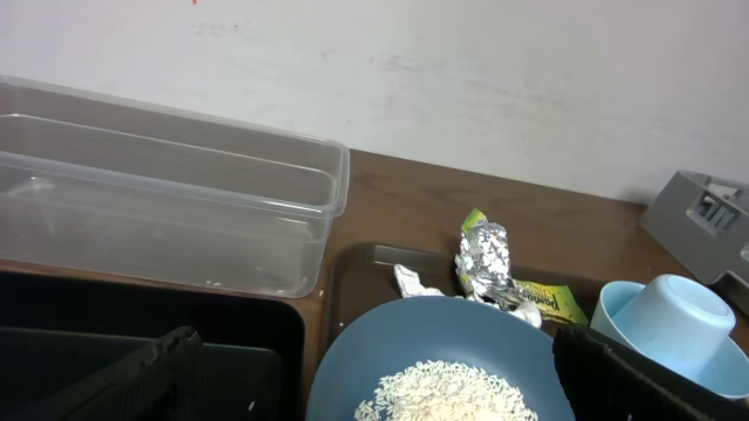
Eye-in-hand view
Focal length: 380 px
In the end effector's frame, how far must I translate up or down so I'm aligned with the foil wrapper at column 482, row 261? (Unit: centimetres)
Down 13.1 centimetres
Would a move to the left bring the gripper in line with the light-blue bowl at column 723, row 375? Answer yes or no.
No
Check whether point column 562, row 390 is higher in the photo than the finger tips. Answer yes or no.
No
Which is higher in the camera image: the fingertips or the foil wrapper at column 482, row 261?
The foil wrapper at column 482, row 261
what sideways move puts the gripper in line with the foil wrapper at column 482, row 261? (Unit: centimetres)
Right 10.1 centimetres
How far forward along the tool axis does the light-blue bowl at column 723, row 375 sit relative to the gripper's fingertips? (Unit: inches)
Approximately 5.7 inches
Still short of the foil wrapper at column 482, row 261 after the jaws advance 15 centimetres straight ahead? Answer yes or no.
Yes
